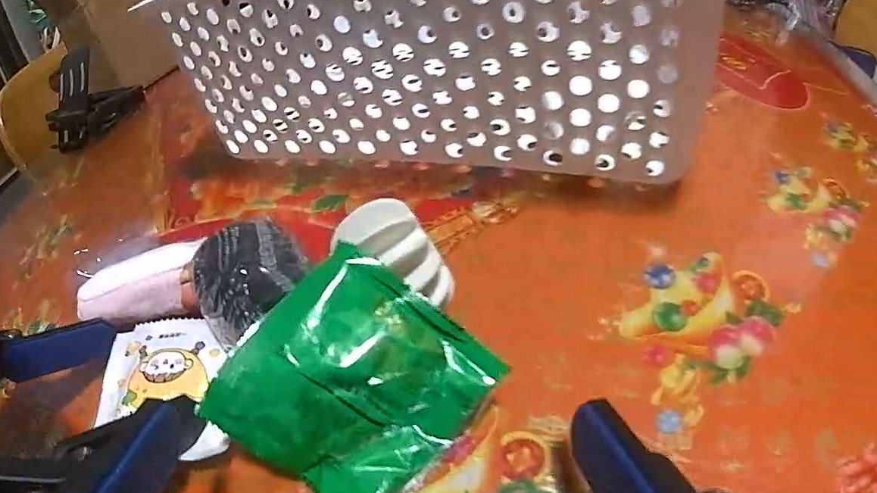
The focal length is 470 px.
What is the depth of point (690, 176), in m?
0.19
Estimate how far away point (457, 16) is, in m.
0.15
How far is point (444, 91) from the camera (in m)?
0.18
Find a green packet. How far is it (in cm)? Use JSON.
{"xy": [353, 383], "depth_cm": 12.6}
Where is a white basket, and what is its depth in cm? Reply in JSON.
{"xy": [500, 35], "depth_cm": 15.3}
